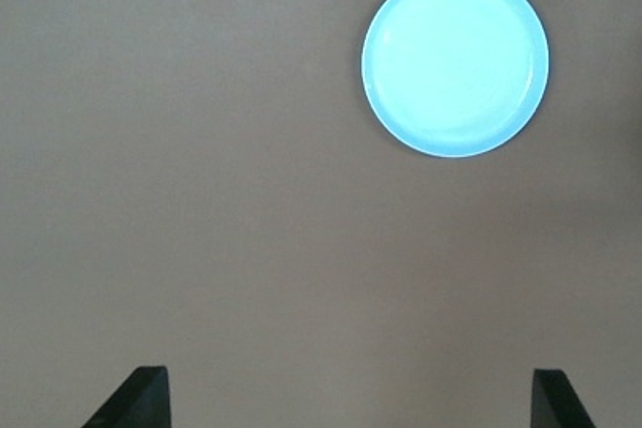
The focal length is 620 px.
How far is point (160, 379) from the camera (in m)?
0.15
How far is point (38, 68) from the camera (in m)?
0.65
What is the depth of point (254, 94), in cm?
64.1
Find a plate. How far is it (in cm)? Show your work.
Location: (455, 49)
Endpoints: (362, 62), (549, 62)
Span in pixels = 549 - 362 = 187 px
True span ~ 18.6 cm
Distance from the camera = focal length * true span / span in pixels = 620 * 18.6 / 187 = 61.7 cm
